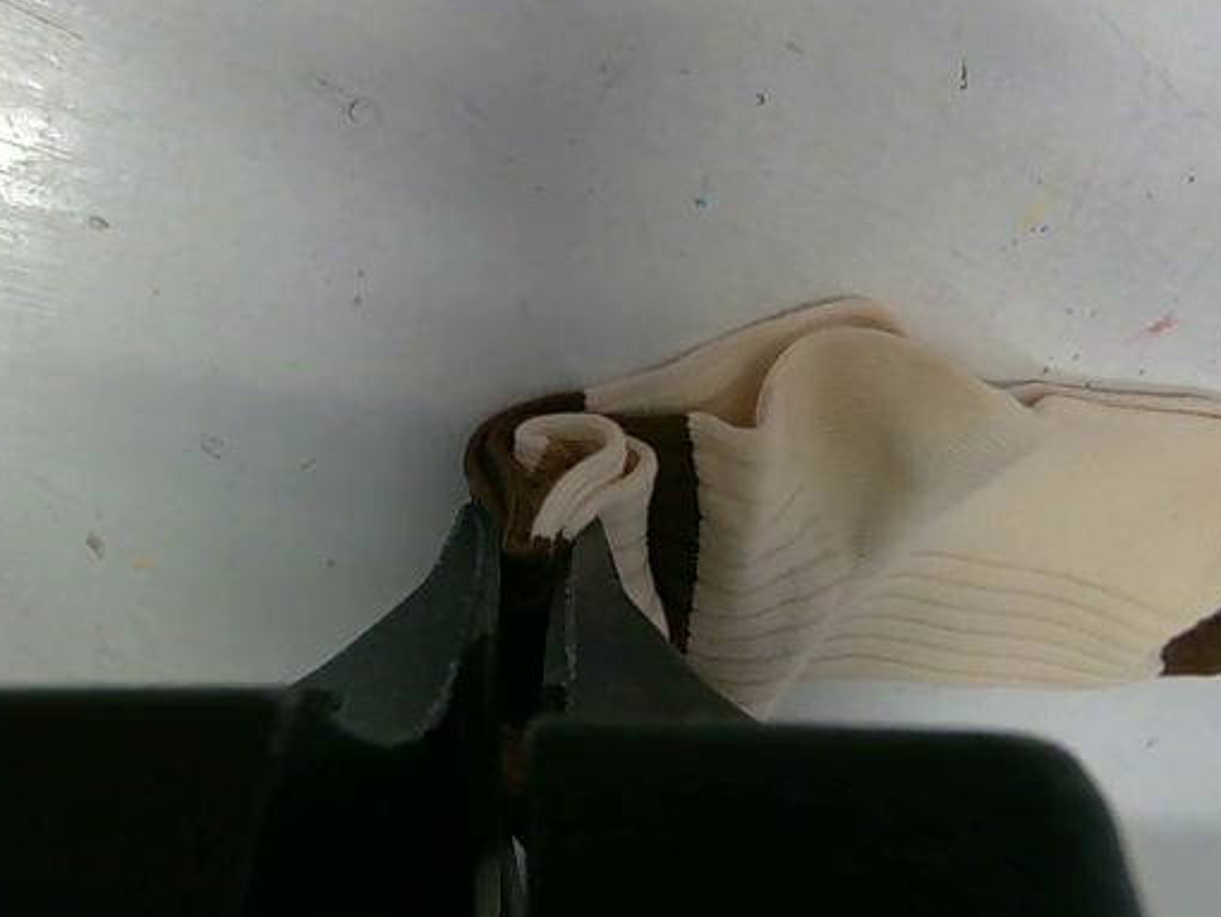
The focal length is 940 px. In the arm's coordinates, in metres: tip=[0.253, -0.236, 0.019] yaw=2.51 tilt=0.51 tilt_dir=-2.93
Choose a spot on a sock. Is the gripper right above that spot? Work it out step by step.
Sock: pixel (819, 503)
Where the gripper would land: (519, 485)
Offset right in the image ~ 0.058 m
Offset up in the image ~ -0.013 m
Image right, in the arm's axes = (cos(yaw), sin(yaw)) = (cos(2.51), sin(2.51)) = (-0.807, 0.590)
Image up, in the arm's axes = (-sin(yaw), cos(yaw)) = (-0.590, -0.807)
Move = offset right * image right + offset up * image up = 0.058 * (-0.807, 0.590) + (-0.013) * (-0.590, -0.807) = (-0.039, 0.045) m
New position = tip + move = (0.253, -0.236) + (-0.039, 0.045) = (0.214, -0.191) m
Distance to move = sqrt((-0.039)**2 + 0.045**2) = 0.060 m
Lined up (within 0.02 m)? 0.060 >= 0.02, so no
